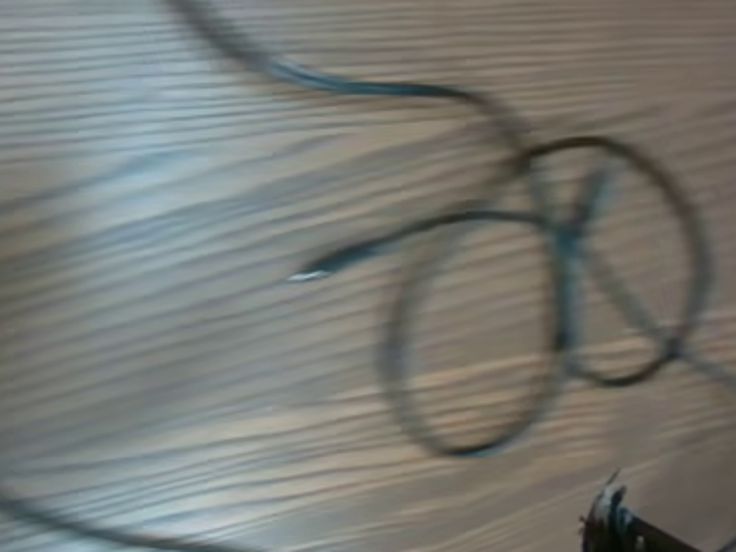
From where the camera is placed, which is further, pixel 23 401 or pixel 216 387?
pixel 216 387

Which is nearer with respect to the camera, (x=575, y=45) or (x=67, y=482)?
(x=67, y=482)

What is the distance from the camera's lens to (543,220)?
13.94 inches

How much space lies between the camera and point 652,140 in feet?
1.247

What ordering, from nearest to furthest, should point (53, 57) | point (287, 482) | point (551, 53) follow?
point (53, 57), point (287, 482), point (551, 53)

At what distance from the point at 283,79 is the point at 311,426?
0.519 ft

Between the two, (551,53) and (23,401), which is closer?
(23,401)

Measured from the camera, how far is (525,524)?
36.8 cm

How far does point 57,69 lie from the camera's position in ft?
0.809

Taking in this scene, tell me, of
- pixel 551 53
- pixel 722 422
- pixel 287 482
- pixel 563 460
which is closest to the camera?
pixel 287 482

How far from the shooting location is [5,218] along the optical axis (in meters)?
0.242

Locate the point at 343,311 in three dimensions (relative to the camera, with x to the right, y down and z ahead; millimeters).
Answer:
(-12, 17, 309)

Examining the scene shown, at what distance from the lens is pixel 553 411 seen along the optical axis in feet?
1.209

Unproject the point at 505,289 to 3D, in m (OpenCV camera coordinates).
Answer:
(0.068, 0.007, 0.347)

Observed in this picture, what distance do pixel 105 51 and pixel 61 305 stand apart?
0.342 feet

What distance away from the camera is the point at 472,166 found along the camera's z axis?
33.3 cm

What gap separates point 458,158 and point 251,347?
136mm

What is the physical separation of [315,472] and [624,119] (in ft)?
0.802

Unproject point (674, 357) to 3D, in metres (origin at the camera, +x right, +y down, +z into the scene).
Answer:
(0.175, 0.048, 0.403)

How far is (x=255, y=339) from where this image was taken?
29.1 centimetres

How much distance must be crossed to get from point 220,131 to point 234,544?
0.618 ft

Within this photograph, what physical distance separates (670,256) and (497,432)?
0.468ft

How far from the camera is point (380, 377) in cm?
32.0
